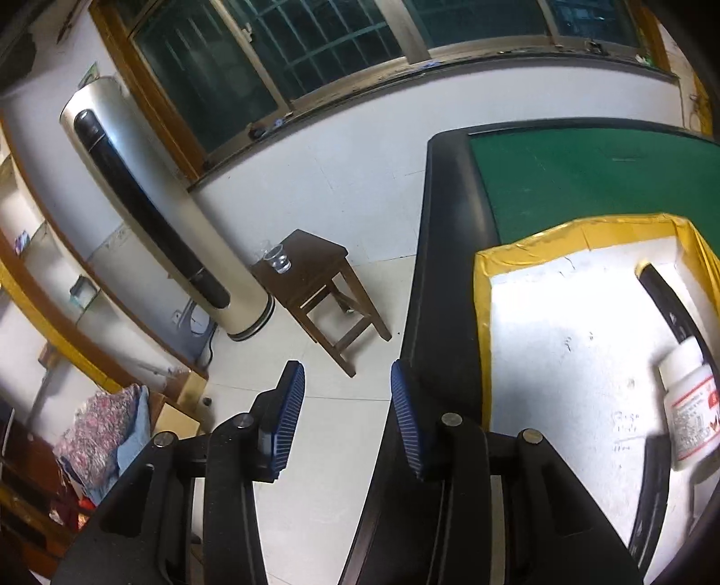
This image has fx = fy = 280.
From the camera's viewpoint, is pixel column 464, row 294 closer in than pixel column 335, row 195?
Yes.
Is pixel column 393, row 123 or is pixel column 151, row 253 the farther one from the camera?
pixel column 151, row 253
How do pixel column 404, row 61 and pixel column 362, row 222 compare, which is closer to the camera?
pixel column 404, row 61
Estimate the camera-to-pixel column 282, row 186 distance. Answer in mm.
1226
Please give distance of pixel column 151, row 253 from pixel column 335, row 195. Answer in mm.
950
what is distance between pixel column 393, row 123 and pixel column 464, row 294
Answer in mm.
1015
